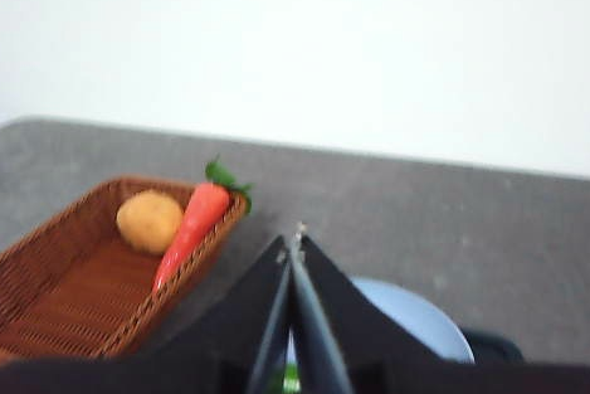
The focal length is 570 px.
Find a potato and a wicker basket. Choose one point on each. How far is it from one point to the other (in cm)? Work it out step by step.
Potato: pixel (149, 218), depth: about 60.2 cm
Wicker basket: pixel (64, 292), depth: about 57.2 cm
Gap across the image: about 10.4 cm
Depth gap = 60.2 - 57.2 = 3.0 cm
Straight-line distance = sqrt(gap across the image^2 + depth gap^2) = sqrt(10.4^2 + 3.0^2) = 10.8 cm
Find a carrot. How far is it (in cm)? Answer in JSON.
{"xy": [208, 205], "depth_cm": 59.3}
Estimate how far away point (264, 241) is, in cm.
65.5
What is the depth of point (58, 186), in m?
0.803
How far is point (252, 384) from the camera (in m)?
0.078
